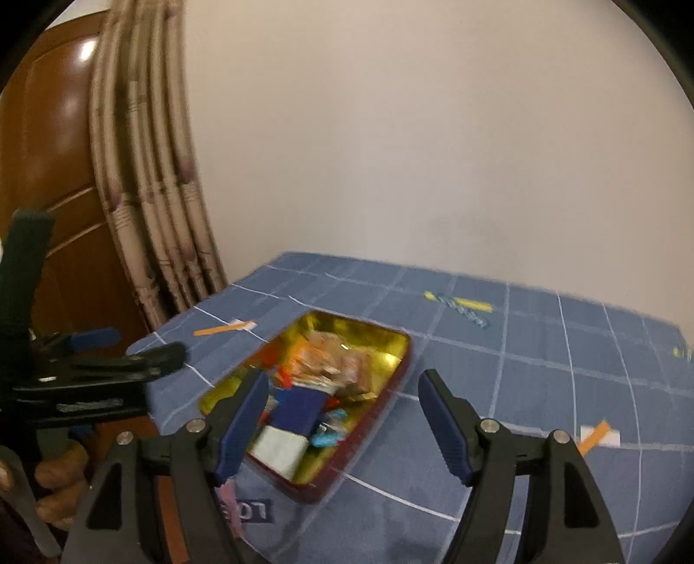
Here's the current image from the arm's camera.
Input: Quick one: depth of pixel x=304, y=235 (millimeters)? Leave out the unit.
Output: 781
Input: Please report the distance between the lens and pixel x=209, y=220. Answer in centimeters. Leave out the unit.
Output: 104.4
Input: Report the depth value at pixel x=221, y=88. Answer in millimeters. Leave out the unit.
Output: 648
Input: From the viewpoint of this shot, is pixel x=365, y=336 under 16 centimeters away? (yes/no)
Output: no
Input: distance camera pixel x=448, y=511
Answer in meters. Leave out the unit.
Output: 0.176
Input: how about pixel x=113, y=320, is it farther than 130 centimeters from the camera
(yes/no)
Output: no
